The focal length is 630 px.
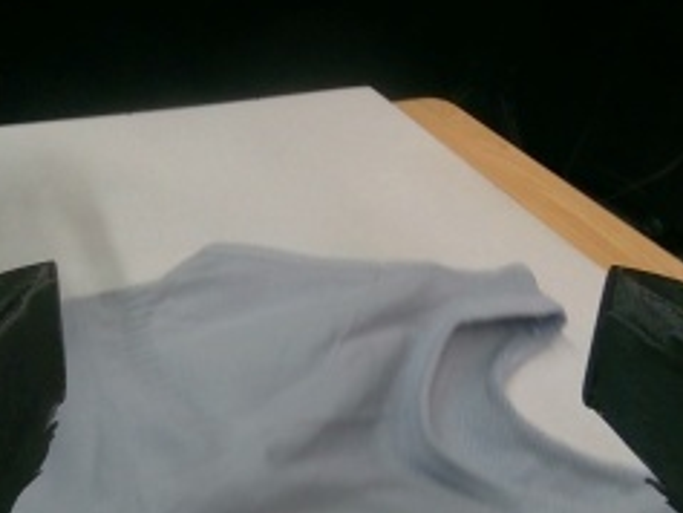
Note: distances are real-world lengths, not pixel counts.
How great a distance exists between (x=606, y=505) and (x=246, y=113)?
0.43 meters

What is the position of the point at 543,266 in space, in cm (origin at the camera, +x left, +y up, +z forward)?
(-13.6, -0.7, 45.1)

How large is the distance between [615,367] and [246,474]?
17.6 cm

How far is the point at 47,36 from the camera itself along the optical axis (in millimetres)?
564

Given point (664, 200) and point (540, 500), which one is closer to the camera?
point (540, 500)

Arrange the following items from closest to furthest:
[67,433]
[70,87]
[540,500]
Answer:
[67,433] < [540,500] < [70,87]

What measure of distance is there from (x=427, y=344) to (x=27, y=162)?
33.9 centimetres

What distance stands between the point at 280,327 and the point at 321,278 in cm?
4.6

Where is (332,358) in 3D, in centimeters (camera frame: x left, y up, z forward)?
(0.5, -4.7, 29.1)

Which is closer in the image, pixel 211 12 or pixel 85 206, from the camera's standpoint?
pixel 85 206

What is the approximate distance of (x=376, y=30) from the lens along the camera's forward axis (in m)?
0.76

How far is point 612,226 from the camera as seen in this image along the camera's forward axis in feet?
1.78

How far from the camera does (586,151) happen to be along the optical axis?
1655 millimetres

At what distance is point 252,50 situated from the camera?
2.250 ft

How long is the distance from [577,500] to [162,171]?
35.6 centimetres

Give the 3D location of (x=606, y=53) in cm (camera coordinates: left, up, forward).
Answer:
(-59.0, 45.8, 149.7)

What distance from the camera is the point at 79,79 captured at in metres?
0.60

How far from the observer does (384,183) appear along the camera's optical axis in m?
0.51

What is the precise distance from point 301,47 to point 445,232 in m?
0.36

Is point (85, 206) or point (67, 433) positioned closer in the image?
point (67, 433)

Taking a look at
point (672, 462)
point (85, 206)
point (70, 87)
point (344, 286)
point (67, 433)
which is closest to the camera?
point (672, 462)

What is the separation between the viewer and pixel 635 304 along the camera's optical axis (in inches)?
3.52

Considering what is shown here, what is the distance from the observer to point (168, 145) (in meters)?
0.51
